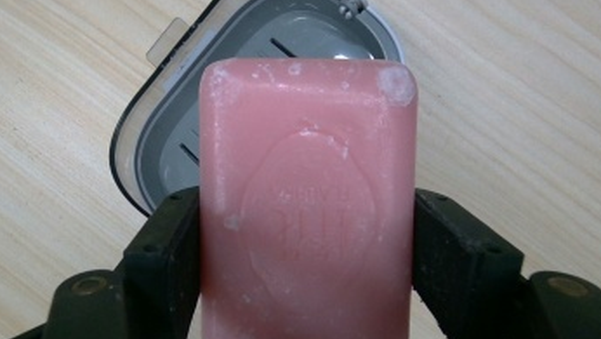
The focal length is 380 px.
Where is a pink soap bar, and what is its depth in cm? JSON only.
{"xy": [306, 159], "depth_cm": 8.4}
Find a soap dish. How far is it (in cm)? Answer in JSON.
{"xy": [266, 19], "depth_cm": 19.1}
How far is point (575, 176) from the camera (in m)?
0.20
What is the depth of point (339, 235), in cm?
8.5
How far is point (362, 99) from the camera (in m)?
0.08
